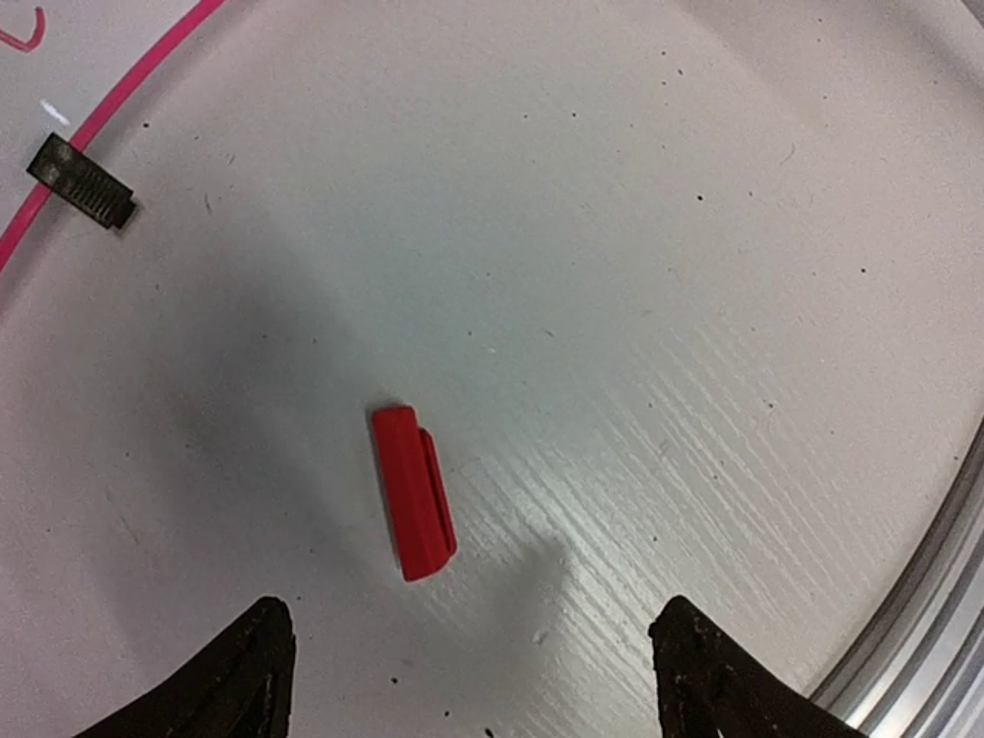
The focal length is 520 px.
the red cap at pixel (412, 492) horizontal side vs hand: Left.
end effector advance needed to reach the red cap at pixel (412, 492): 3.4 cm.
